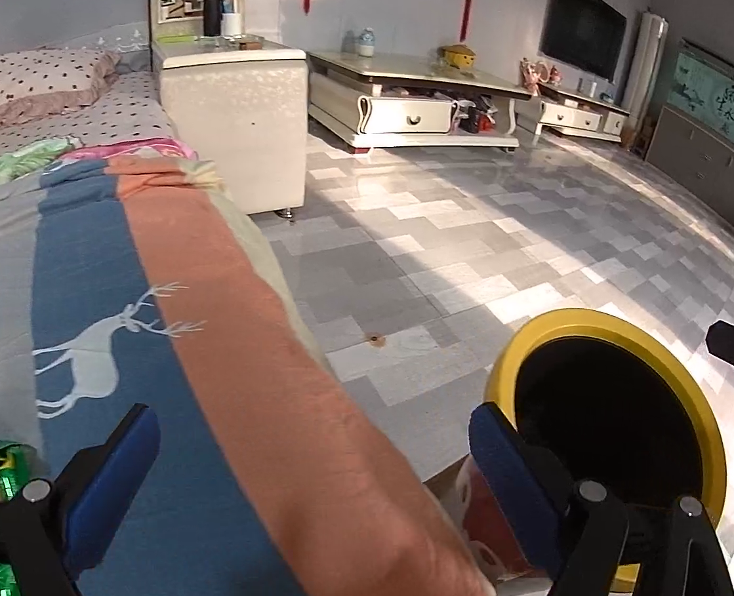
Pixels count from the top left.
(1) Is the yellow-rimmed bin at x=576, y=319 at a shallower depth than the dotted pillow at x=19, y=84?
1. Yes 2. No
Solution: 1
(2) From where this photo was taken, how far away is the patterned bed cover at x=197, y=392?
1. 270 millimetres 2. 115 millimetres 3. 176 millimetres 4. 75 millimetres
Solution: 1
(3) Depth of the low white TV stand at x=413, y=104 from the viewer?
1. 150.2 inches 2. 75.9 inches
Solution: 2
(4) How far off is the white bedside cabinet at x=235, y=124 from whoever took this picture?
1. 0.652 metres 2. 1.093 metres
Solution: 2
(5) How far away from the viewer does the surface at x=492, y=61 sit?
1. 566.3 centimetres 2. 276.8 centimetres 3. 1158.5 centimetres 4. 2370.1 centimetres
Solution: 2
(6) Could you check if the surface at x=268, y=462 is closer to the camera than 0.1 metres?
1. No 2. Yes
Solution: 1
